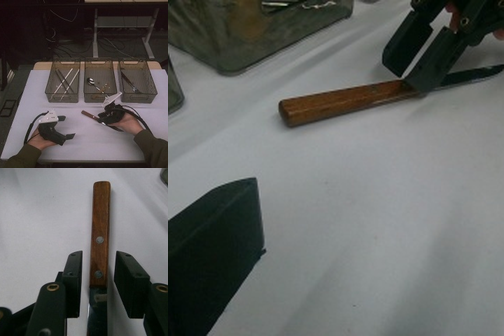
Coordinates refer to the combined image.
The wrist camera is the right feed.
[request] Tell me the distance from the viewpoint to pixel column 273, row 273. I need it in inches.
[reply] About 5.3 inches from the camera.
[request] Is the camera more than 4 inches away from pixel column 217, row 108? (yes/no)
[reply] Yes.
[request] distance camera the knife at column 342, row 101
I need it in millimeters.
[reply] Somewhere near 195 millimeters.
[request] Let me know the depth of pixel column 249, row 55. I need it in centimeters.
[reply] Depth: 21.7 centimeters.
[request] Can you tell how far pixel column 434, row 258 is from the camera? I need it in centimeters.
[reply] Maybe 14.0 centimeters.
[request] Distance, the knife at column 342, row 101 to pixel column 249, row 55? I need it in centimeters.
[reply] I get 7.5 centimeters.
